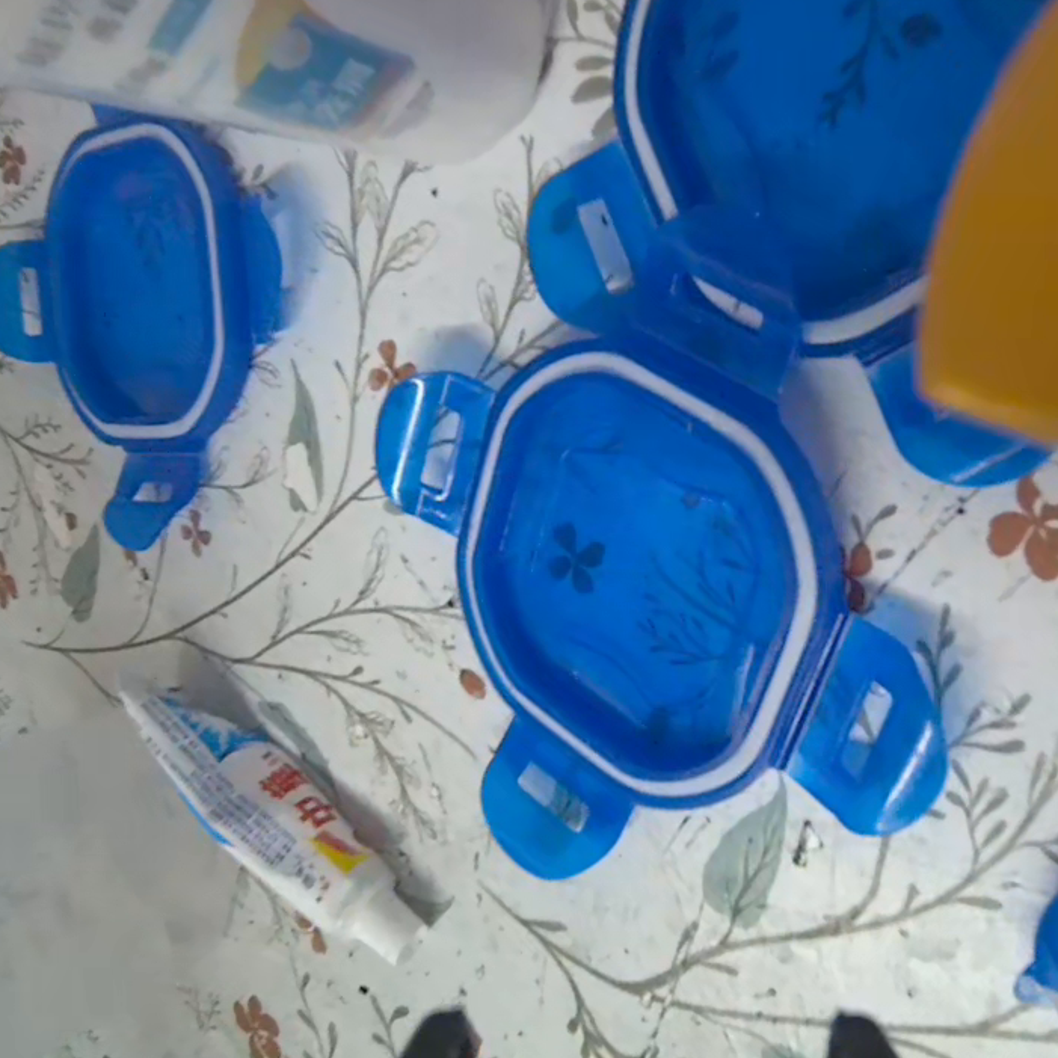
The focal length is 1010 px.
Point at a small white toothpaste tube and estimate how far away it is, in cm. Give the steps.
Location: (252, 794)
Endpoints: (128, 681), (409, 946)
Size in pixels = √((409 − 128)² + (946 − 681)²) = 386 px
Actual size ≈ 10.1 cm
Depth = focal length × actual size ÷ size in pixels = 1010 × 10.1 ÷ 386 = 26.4 cm
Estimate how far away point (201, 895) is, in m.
0.30
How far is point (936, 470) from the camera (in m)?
0.17
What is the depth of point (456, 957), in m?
0.25
